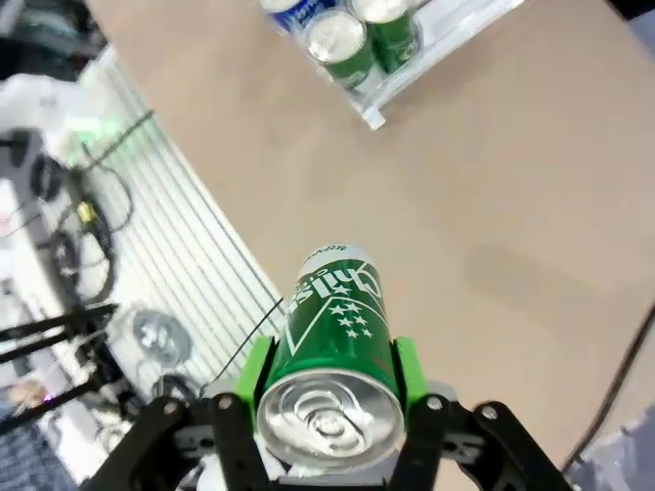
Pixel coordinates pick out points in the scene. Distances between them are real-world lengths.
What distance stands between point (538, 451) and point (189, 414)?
102 millimetres

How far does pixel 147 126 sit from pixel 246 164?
354 millimetres

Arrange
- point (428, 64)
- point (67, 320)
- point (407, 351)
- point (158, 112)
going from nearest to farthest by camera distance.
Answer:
1. point (407, 351)
2. point (428, 64)
3. point (158, 112)
4. point (67, 320)

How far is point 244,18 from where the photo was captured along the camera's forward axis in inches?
17.08

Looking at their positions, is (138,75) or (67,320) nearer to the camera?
(138,75)

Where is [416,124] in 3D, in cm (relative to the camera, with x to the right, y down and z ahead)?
(10.2, -14.6, 39.1)

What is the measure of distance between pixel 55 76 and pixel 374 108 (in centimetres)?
222.8

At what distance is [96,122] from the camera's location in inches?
25.89

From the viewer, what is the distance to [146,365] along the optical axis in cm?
73.4

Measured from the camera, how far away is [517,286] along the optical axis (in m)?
0.38

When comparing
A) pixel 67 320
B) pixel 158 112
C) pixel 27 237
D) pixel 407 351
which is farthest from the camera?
pixel 27 237

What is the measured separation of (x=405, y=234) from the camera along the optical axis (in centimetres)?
41.2

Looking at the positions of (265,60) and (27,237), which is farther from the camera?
(27,237)

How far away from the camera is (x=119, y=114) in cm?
67.6

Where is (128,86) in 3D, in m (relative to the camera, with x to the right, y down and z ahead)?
(-0.433, -0.367, 0.668)

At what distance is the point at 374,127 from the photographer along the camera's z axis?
399mm

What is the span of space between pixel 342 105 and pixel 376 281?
0.30 m

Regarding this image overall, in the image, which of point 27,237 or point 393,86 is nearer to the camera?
point 393,86

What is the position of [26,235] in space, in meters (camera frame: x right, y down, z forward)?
(-0.874, -0.052, 0.818)

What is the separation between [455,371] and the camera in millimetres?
414

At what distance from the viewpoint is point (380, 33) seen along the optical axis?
278 millimetres

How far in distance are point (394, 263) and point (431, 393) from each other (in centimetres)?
31.6

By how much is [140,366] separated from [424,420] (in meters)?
0.82
